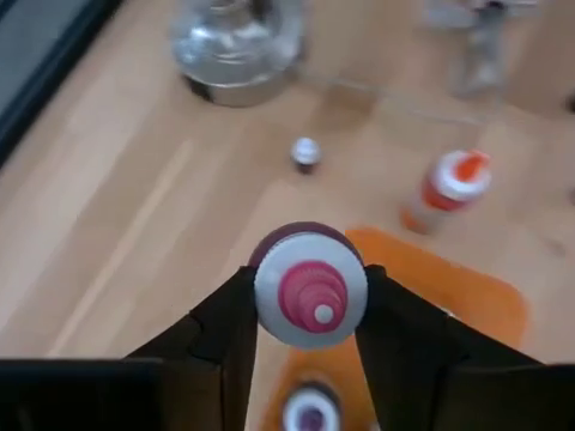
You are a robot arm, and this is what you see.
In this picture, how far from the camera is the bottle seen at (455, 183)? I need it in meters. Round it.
approximately 0.24 meters
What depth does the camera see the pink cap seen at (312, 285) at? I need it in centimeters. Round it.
approximately 9 centimeters
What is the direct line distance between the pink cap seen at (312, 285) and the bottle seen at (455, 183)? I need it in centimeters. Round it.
approximately 19 centimeters
